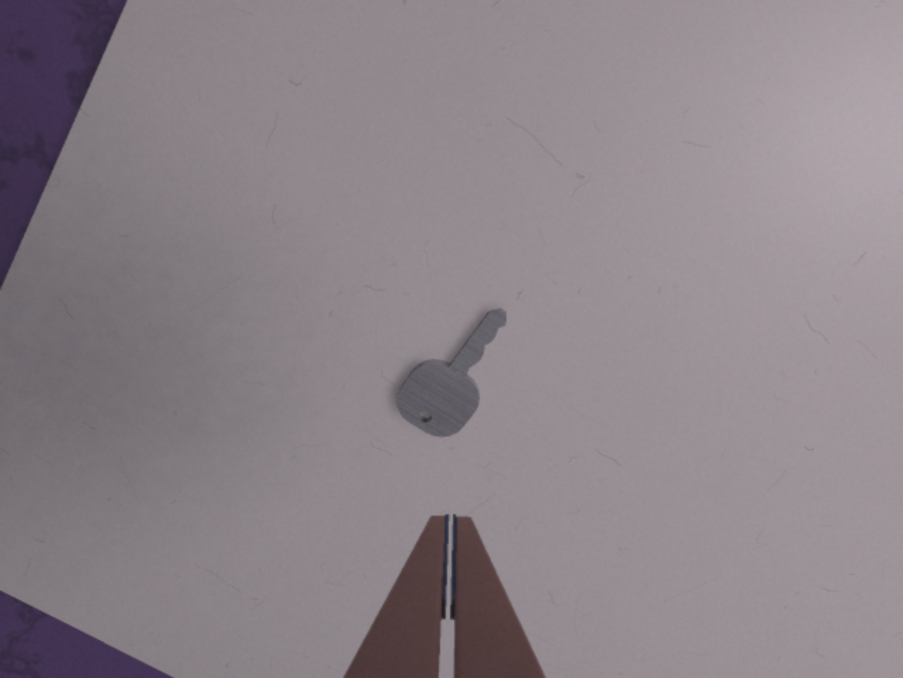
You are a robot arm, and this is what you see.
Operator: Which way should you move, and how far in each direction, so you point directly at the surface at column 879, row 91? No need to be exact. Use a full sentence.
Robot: Pointing the fingers straight at the surface at column 879, row 91 calls for a shift of 0.11 meters to the right and 0.08 meters up.
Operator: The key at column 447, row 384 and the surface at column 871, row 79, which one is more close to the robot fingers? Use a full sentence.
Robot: Considering the key at column 447, row 384 and the surface at column 871, row 79, the one nearest the gripper tips turns out to be the key at column 447, row 384.
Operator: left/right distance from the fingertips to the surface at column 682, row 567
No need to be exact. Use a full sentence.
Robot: Measured sideways from the fingers, the position of the surface at column 682, row 567 is 0.08 meters to the right.
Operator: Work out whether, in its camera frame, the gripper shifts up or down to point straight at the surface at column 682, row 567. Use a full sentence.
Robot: From the wrist cam's viewpoint, getting the tool on the surface at column 682, row 567 means going down.
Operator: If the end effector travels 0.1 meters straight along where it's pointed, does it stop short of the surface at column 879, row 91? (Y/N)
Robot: N
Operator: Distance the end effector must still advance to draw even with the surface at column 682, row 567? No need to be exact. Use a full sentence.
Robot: The axial distance from the jaws to the surface at column 682, row 567 is 0.08 meters.
